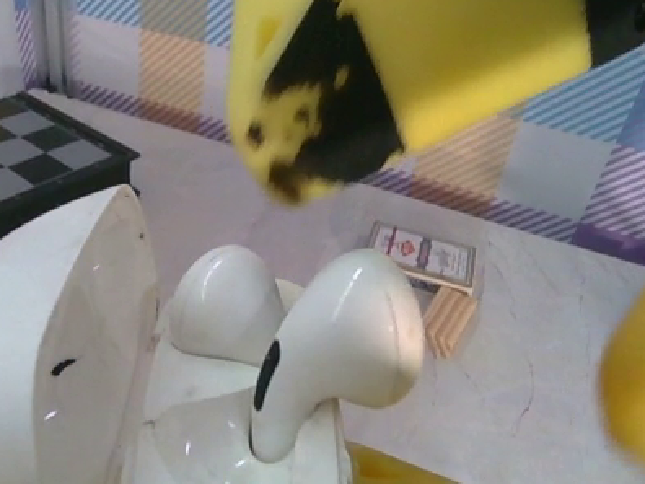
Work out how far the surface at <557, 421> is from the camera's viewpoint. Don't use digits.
Forty-four centimetres.
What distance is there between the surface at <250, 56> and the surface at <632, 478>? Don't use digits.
Forty-two centimetres.
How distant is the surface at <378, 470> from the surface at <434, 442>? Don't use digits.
Thirty-five centimetres.
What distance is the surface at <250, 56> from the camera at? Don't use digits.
Seven centimetres.
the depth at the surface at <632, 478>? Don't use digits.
Forty-one centimetres.
